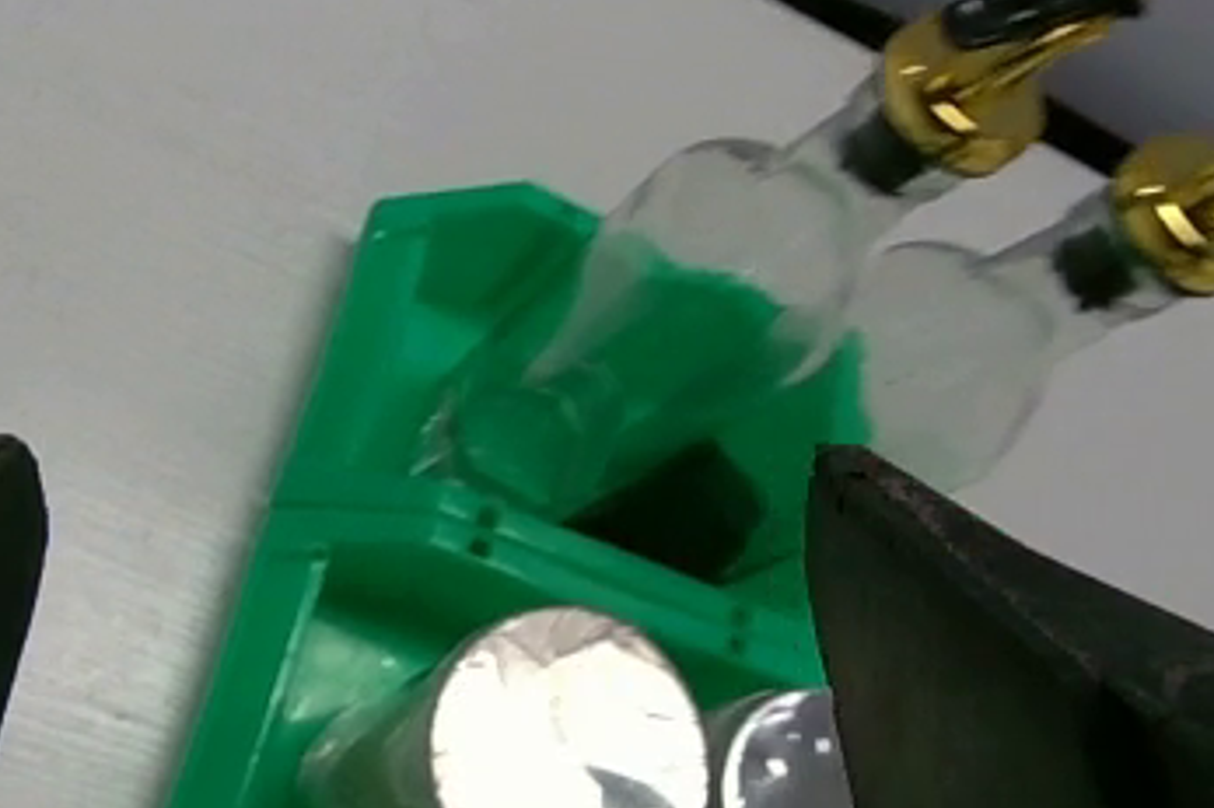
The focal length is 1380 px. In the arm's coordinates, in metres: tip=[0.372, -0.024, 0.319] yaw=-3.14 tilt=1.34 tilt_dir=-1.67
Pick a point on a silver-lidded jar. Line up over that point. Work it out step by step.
Silver-lidded jar: pixel (530, 778)
Going straight down, the gripper lands at: (58, 780)
Offset right in the image ≈ 0.084 m
Offset up in the image ≈ -0.011 m
Image right, in the arm's axes = (cos(yaw), sin(yaw)) = (cos(-3.14), sin(-3.14)) = (-1.000, -0.002)
Image up, in the arm's axes = (-sin(yaw), cos(yaw)) = (0.002, -1.000)
Move = offset right × image right + offset up × image up = 0.084 × (-1.000, -0.002) + (-0.011) × (0.002, -1.000) = (-0.084, 0.011) m
Goal = tip + move = (0.372, -0.024) + (-0.084, 0.011) = (0.288, -0.013) m
Distance to move = √((-0.084)² + 0.011²) = 0.085 m
Already lined up (within 0.02 m)? 0.085 ≥ 0.02, so no
